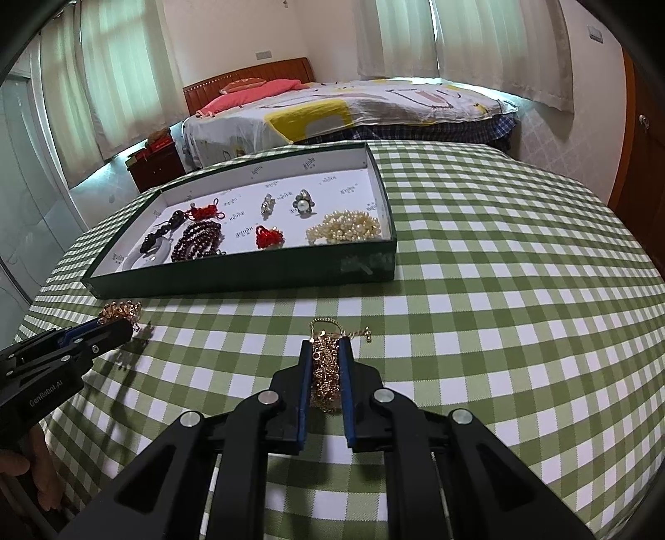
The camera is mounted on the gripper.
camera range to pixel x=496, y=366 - 4.4 inches
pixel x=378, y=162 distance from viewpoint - 12.4 inches
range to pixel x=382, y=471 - 3.6 inches
